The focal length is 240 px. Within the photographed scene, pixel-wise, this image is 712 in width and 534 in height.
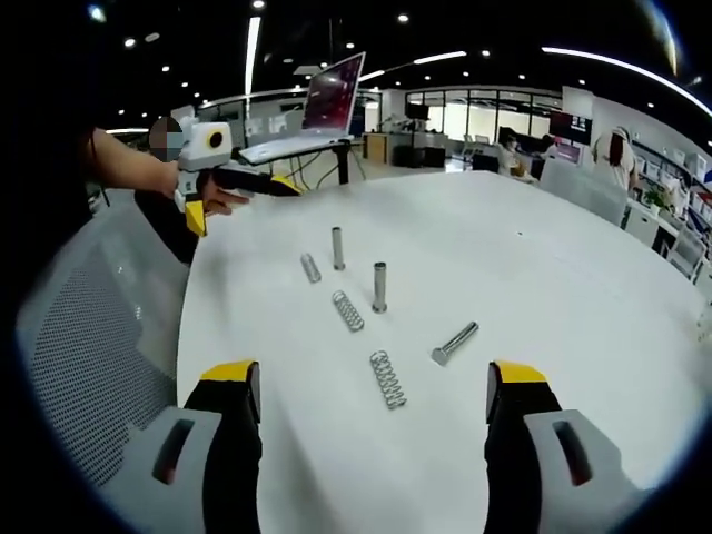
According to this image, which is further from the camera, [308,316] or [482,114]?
[482,114]

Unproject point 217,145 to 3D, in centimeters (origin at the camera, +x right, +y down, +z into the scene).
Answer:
(-18.9, -15.1, 22.9)

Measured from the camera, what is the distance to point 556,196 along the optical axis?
2.534 ft

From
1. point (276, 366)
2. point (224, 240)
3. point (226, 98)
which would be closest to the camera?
point (276, 366)

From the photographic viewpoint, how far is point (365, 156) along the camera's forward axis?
4876mm

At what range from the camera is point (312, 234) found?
0.413 m

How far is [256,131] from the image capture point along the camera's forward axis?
4.252 m

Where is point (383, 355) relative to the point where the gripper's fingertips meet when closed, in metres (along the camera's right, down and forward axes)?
(0.011, 0.020, 0.073)

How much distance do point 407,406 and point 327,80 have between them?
30.16 inches

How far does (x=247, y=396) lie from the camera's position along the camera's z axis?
2.61 inches

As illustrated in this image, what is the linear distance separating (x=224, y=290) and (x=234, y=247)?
13.3cm

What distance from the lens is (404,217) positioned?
1.551 ft

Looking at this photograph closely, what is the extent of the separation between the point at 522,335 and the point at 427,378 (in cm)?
11.9

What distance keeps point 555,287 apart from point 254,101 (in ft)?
19.801

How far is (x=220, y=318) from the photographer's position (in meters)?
0.231

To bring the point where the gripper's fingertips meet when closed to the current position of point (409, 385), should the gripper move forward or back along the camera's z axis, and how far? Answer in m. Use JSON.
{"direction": "forward", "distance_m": 0.045}

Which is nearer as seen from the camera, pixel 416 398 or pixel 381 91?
pixel 416 398

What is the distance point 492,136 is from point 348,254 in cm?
574.9

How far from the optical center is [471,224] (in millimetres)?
445

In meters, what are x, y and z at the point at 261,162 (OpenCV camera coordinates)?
(-0.226, -0.219, 0.444)

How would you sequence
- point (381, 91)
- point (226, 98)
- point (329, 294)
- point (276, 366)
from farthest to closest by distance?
point (381, 91)
point (226, 98)
point (329, 294)
point (276, 366)

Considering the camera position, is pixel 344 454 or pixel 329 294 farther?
pixel 329 294

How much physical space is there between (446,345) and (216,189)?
0.350m

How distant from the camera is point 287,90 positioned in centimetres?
417.8

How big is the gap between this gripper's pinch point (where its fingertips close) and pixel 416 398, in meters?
0.066

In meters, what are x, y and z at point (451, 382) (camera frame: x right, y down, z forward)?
(0.071, 0.099, 0.169)

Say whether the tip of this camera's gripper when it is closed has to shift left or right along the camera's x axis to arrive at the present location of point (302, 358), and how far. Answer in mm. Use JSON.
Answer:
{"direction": "left", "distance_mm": 61}
